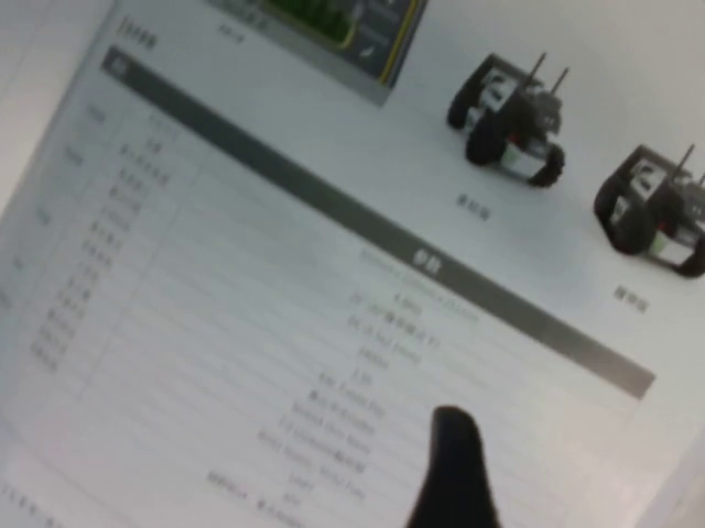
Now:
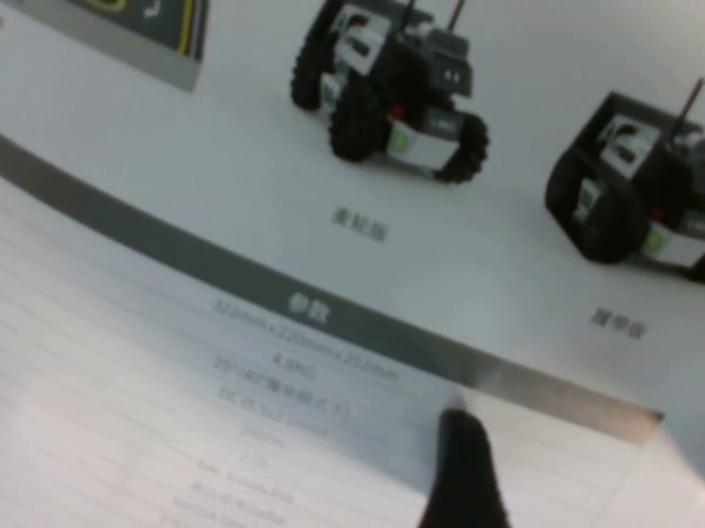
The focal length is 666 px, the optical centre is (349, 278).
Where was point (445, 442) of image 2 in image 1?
on the gripper
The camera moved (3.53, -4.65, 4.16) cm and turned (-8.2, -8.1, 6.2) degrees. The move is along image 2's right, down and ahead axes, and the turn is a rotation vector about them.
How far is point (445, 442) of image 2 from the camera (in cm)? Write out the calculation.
In image 1: it moves with the camera, so can't triangulate
Depth by eye ≈ 10.2 cm
